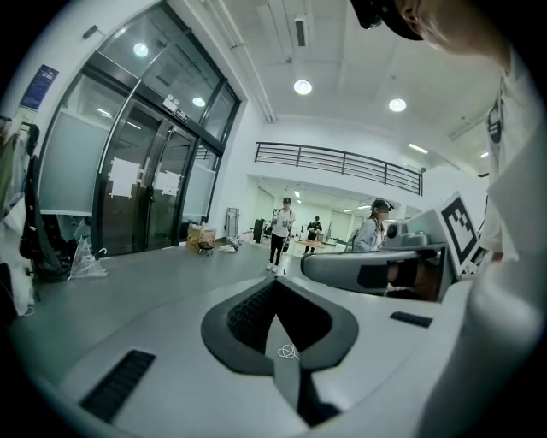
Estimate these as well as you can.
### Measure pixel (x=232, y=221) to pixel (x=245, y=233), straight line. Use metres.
The distance is about 1.21 m.

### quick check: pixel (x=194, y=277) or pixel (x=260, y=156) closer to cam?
It's pixel (x=194, y=277).

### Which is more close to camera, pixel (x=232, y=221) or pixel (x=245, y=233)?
Pixel (x=232, y=221) is nearer.

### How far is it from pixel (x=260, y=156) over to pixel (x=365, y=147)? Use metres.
Roughly 3.61 m in a straight line.

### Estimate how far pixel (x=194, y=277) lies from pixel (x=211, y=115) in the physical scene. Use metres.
I'd say 3.61 m.

